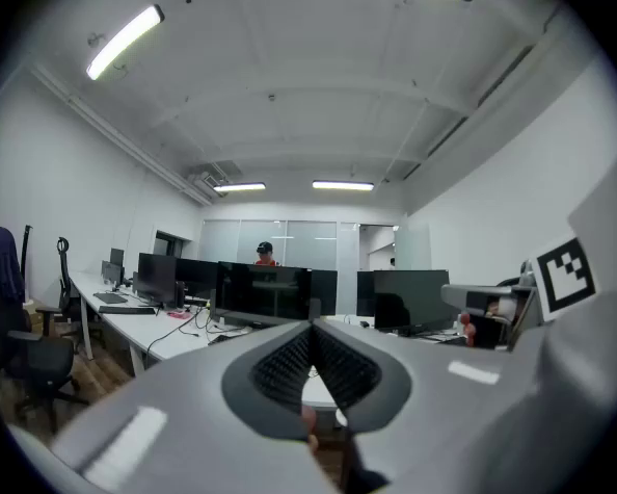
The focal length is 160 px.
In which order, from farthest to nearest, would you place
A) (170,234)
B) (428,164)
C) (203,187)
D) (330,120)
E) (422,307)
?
1. (203,187)
2. (170,234)
3. (428,164)
4. (330,120)
5. (422,307)

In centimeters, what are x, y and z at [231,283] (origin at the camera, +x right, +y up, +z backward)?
(-47.5, -22.5, -89.5)

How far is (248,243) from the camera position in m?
3.454

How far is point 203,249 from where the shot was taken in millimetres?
3504

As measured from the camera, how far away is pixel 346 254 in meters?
3.313

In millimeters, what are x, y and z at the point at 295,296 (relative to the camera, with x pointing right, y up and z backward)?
(-73, -282, -860)

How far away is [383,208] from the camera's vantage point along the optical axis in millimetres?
3401

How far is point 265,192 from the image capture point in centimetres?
361.1

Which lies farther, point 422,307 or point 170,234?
point 170,234

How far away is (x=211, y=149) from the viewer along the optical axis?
2.645 m

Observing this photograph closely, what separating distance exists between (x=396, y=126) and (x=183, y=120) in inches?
141.14

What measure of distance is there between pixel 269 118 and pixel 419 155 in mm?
2888

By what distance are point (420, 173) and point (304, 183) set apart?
2590 millimetres

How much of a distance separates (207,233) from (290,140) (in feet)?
9.641

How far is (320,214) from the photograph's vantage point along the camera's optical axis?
3.456m

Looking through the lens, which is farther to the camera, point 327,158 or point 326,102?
point 327,158

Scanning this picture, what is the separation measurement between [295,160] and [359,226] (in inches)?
80.72

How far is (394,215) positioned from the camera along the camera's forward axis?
3359 millimetres

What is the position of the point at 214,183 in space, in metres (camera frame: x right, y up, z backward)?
(-2.167, 1.467, -3.157)

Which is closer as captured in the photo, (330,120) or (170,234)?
(330,120)

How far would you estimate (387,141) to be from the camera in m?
2.434

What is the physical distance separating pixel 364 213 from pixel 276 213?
6.524 ft

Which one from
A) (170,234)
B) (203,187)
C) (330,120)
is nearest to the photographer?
(330,120)
